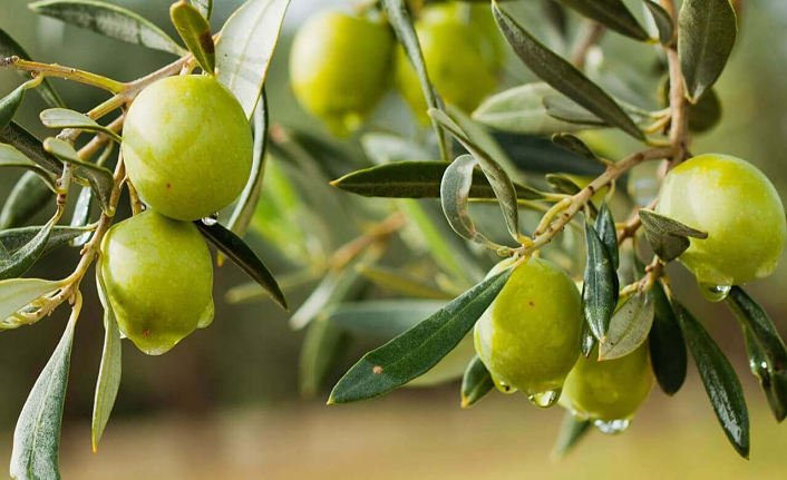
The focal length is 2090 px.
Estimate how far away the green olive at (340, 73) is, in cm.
54.5
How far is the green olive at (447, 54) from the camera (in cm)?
54.1
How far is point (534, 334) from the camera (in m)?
0.375
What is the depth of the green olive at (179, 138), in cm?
35.5
